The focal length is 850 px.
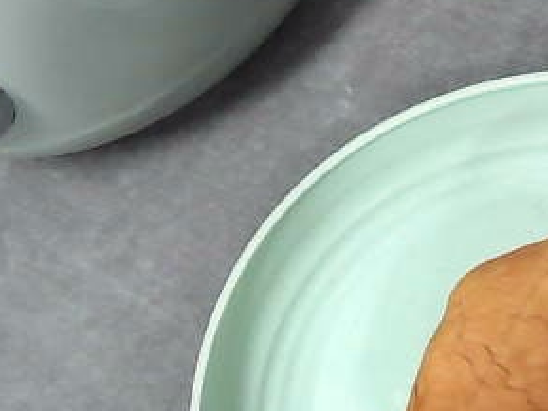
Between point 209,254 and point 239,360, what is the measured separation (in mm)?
51

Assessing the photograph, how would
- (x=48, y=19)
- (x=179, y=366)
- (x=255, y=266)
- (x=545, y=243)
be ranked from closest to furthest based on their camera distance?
(x=545, y=243), (x=48, y=19), (x=255, y=266), (x=179, y=366)

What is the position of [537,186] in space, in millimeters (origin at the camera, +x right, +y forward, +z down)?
(78, 265, -5)

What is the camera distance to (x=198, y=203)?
1.019 ft

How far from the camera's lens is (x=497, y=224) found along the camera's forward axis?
0.875 feet

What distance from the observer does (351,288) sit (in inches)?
10.70

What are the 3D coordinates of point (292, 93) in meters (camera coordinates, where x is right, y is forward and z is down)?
(0.007, 0.314, -0.040)

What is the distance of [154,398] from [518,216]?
13.2 centimetres

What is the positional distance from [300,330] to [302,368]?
1.2cm

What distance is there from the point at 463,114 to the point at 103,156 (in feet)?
0.462

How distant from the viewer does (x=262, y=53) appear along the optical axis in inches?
12.77

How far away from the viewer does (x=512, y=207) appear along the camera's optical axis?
266mm

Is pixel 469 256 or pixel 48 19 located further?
pixel 469 256

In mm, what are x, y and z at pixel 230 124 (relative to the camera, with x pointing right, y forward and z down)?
(-16, 318, -30)

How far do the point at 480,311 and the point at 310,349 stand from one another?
2.91 inches

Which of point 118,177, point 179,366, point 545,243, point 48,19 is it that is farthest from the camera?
point 118,177

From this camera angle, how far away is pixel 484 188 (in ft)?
0.882

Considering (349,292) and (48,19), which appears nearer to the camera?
(48,19)

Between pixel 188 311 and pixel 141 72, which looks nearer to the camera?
pixel 141 72

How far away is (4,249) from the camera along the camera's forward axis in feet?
1.089

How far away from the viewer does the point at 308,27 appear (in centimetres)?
32.2

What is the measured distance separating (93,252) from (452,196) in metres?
0.133

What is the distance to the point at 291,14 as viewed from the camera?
326 mm
